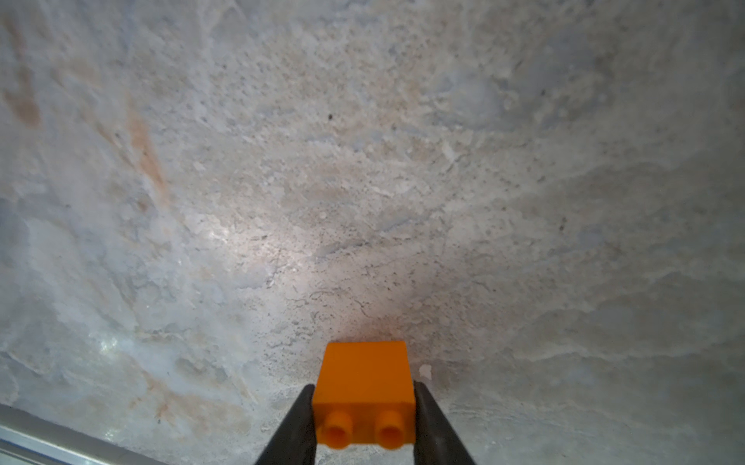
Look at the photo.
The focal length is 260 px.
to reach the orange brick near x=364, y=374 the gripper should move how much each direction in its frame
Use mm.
Right by 1 mm, up by 11 mm and back by 1 mm
